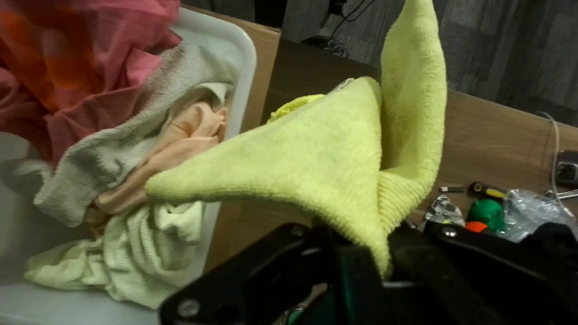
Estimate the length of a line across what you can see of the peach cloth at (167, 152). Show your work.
Actual size ≈ 16.9 cm
Edge pixels: (98, 208), (224, 108)
Apparent size = √((224 - 98)² + (208 - 108)²) = 161 px
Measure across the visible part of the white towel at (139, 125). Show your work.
Actual size ≈ 23.3 cm
Edge pixels: (35, 196), (228, 66)
Apparent size = √((228 - 35)² + (196 - 66)²) = 233 px
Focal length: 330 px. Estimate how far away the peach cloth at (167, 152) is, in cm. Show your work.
Distance = focal length · actual size / apparent size = 330 · 16.9 / 161 = 34.6 cm
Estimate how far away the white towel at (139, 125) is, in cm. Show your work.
Distance = focal length · actual size / apparent size = 330 · 23.3 / 233 = 33.0 cm
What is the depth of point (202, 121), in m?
0.35
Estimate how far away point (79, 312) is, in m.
0.35
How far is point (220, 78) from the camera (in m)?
0.38
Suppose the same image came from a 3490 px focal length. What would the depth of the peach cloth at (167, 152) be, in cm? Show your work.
Distance = focal length · actual size / apparent size = 3490 · 16.9 / 161 = 366.3 cm
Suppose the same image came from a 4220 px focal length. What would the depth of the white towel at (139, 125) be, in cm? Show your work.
Distance = focal length · actual size / apparent size = 4220 · 23.3 / 233 = 422.0 cm
